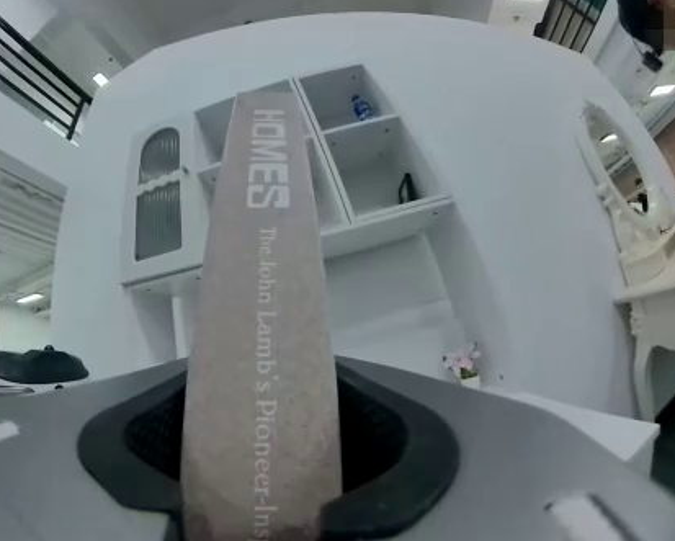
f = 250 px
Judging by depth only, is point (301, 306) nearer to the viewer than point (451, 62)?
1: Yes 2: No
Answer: 1: Yes
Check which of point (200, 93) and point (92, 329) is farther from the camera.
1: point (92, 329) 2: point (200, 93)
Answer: 2: point (200, 93)
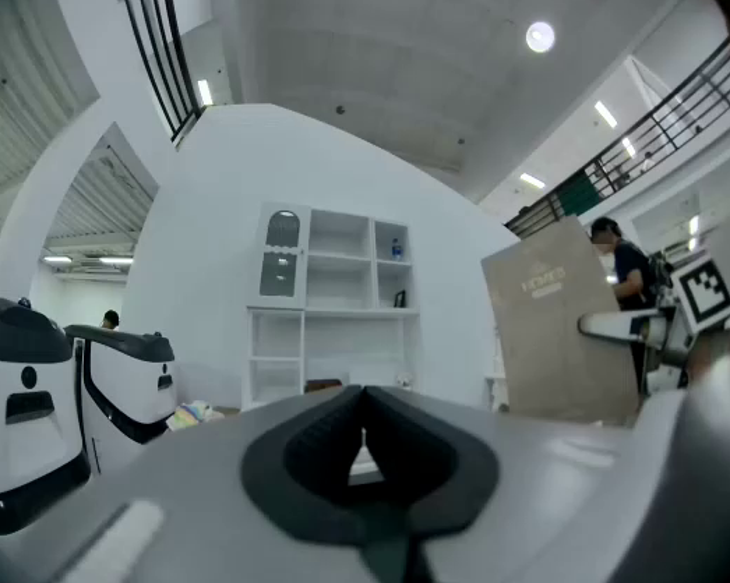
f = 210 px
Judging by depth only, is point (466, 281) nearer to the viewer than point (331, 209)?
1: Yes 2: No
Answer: 2: No
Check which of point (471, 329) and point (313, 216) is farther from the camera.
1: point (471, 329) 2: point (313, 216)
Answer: 1: point (471, 329)
